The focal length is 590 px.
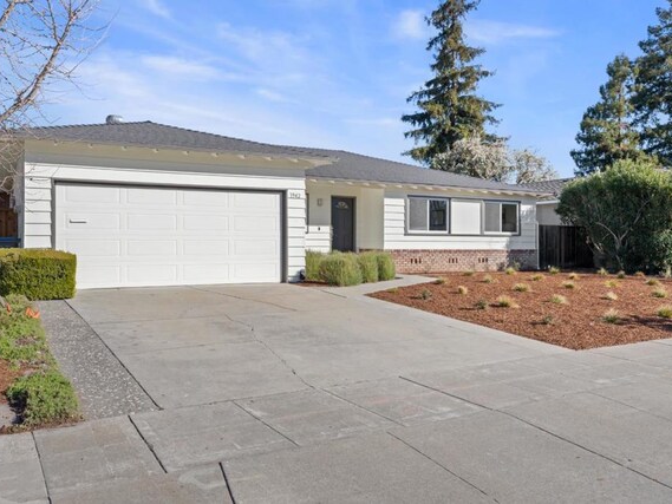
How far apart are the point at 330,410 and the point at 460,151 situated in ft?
101

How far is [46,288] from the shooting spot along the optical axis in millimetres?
10435

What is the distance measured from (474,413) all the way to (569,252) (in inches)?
744

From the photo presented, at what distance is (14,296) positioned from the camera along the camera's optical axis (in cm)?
960

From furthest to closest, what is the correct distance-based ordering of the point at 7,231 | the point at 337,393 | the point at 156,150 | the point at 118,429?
the point at 7,231 → the point at 156,150 → the point at 337,393 → the point at 118,429

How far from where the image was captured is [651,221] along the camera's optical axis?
18.8 meters

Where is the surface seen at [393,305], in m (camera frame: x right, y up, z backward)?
(1.12, -1.03, -11.47)

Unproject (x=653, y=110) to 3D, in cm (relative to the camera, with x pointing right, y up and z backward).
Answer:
(2058, 918, -3868)

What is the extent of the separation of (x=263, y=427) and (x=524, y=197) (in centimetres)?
1836

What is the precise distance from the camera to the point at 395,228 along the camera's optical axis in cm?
1857

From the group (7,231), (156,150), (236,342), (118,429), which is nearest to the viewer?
(118,429)

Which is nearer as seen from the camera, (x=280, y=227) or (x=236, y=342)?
(x=236, y=342)

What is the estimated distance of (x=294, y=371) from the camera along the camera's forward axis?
6.62 meters

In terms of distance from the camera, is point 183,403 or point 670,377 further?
point 670,377

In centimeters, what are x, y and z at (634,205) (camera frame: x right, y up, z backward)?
(957, 148, -1913)

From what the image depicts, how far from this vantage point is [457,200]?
19804mm

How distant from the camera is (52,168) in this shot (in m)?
11.7

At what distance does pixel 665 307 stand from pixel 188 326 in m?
8.46

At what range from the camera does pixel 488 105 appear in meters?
38.0

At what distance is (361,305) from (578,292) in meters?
5.22

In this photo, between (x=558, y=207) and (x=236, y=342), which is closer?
(x=236, y=342)

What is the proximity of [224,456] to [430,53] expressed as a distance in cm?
3749

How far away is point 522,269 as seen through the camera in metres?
21.0
